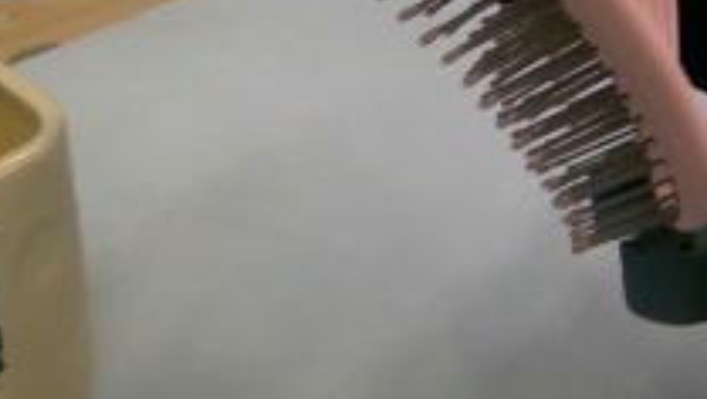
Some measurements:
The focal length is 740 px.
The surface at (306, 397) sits 25.4 cm from the camera.
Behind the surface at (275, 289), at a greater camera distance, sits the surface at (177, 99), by 8.5 cm.
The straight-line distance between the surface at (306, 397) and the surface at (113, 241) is 10.4 cm.
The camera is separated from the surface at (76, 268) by 19.3 cm.
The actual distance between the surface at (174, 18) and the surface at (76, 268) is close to 27.5 cm.
